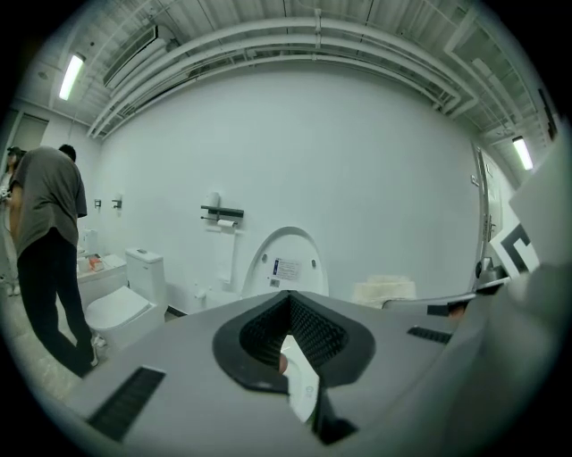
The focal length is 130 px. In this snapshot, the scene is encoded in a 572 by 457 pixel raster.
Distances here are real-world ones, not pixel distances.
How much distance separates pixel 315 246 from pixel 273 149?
2.344 ft

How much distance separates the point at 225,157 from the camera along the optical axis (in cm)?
89.8

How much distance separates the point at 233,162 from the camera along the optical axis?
892mm

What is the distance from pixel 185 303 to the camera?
954 millimetres

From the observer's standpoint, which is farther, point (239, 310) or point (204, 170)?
point (204, 170)

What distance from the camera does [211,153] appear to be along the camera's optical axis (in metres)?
0.910

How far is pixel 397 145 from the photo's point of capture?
78.1 centimetres

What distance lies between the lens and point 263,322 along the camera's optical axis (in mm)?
73

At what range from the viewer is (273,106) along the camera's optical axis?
861 mm

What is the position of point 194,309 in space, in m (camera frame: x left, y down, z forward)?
(0.814, 0.731, 0.945)

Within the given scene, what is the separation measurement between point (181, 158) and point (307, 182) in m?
1.116

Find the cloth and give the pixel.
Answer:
[383, 290]

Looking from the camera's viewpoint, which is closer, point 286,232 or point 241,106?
point 286,232

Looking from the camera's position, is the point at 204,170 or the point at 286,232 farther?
the point at 204,170

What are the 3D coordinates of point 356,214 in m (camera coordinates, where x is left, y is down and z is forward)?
(-0.455, -0.081, 0.821)

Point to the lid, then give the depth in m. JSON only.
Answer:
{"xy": [289, 261], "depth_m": 0.699}

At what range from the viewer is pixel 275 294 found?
0.331 feet

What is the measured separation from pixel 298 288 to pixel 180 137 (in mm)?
1621

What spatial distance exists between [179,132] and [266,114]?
2.970ft
